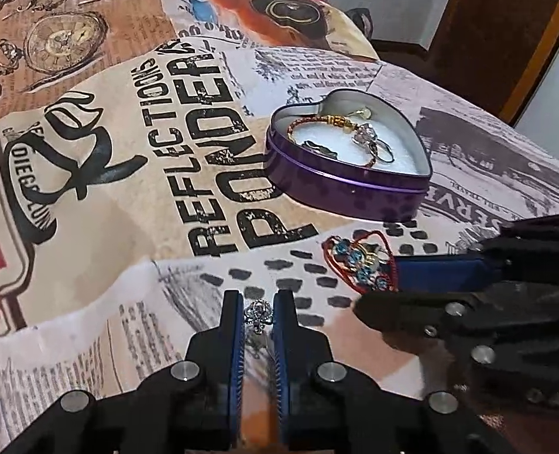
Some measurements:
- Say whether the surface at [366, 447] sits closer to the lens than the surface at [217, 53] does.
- yes
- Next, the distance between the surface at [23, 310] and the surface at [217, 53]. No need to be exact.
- 24 centimeters
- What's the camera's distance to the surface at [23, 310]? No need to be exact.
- 14 centimeters
